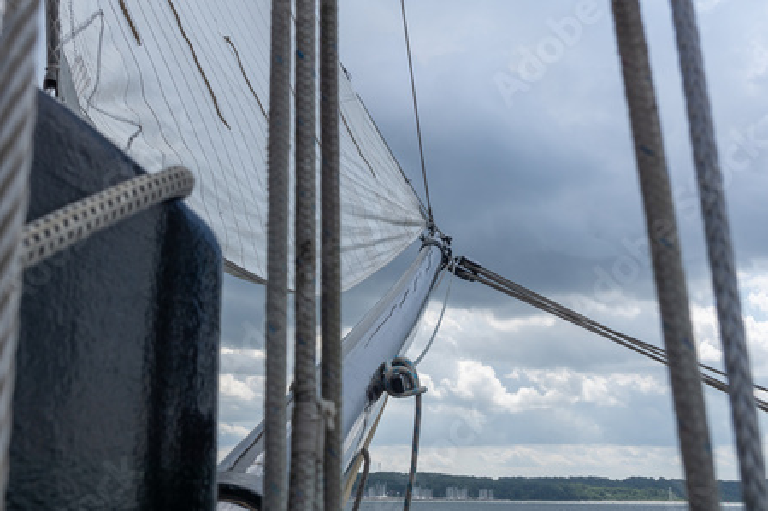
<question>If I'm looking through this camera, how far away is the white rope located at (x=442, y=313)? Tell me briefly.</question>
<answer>The camera sees the white rope located at (x=442, y=313) at a depth of 15.2 feet.</answer>
